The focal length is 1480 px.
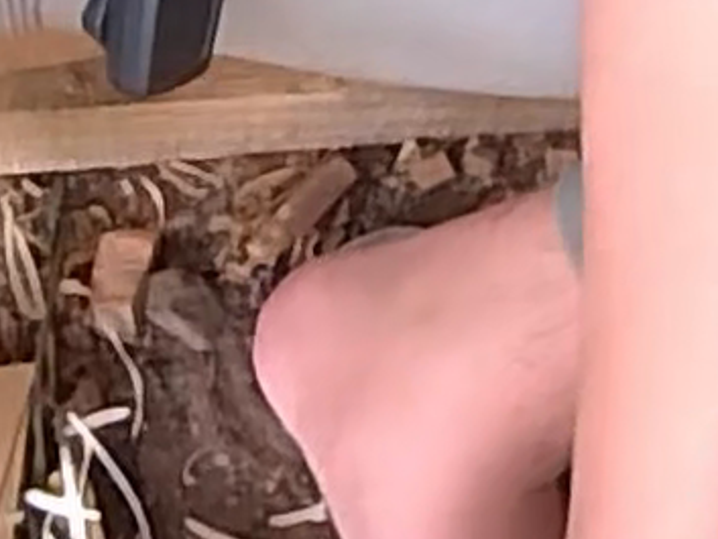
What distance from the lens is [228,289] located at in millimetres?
549

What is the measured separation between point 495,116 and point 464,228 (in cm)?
13.1

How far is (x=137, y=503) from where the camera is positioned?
0.506m

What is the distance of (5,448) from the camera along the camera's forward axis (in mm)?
503

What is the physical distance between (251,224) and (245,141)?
0.106 ft

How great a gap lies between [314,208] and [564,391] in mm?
161

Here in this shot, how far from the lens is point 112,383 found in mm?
529

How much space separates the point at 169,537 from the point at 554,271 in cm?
17.1

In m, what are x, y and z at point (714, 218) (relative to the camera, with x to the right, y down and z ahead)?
(0.063, -0.009, 0.270)

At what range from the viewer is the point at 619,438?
0.307 m

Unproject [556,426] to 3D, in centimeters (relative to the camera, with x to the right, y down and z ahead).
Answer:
(5.7, 4.5, 44.0)

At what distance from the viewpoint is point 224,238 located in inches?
22.11

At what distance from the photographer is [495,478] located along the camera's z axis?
44.9 centimetres

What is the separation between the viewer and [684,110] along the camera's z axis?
265 millimetres

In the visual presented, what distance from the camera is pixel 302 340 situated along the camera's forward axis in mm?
495

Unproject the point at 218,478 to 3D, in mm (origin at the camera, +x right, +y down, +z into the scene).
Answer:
(-50, 73, 527)
